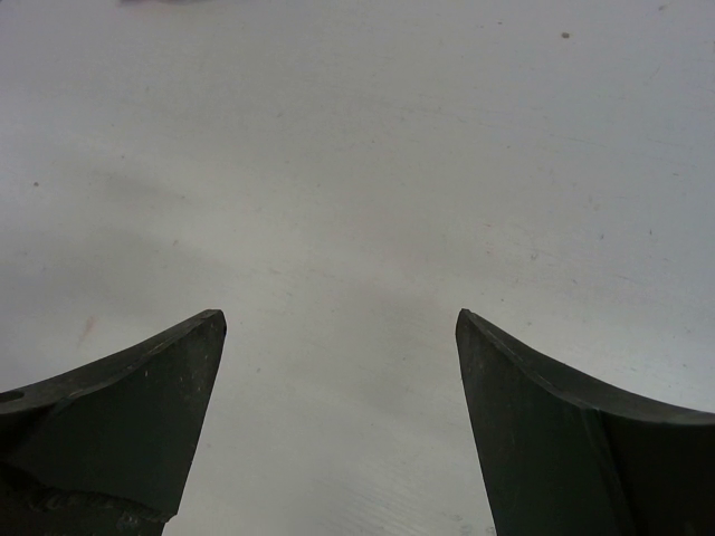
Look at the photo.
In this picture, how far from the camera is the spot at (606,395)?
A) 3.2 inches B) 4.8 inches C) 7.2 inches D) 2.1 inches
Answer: A
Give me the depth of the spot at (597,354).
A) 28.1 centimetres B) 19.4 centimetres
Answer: A
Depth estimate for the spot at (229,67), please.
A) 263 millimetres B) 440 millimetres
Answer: B
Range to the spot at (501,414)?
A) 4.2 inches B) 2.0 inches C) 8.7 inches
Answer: A
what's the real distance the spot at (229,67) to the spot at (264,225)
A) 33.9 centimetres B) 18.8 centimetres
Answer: B
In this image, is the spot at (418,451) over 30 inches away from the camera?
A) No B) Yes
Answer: A
